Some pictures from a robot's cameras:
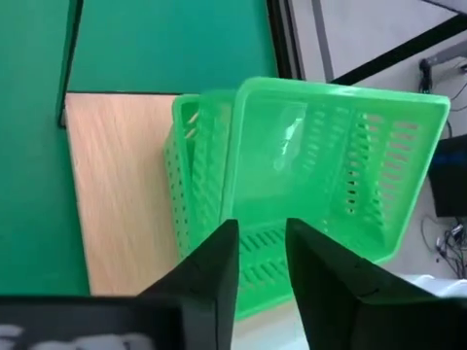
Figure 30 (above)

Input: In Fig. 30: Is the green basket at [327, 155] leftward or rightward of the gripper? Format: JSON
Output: {"answer": "right"}
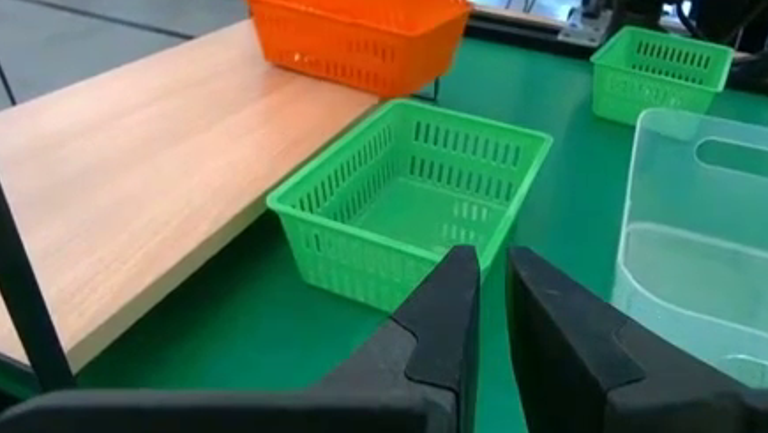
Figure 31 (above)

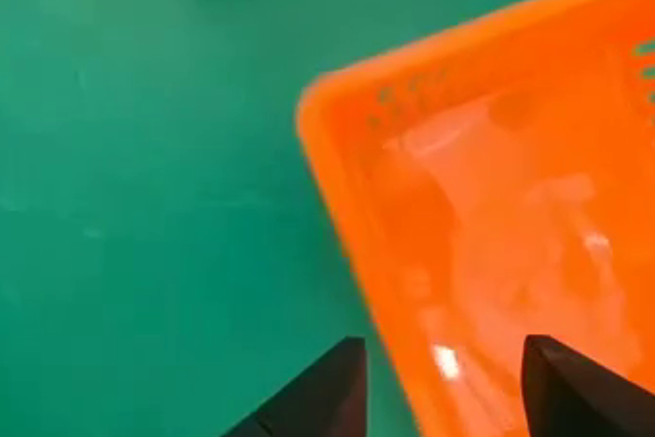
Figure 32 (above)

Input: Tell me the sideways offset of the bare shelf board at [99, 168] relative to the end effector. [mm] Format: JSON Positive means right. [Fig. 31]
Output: {"right_mm": -186}
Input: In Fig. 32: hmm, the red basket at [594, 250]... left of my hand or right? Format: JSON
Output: {"answer": "right"}
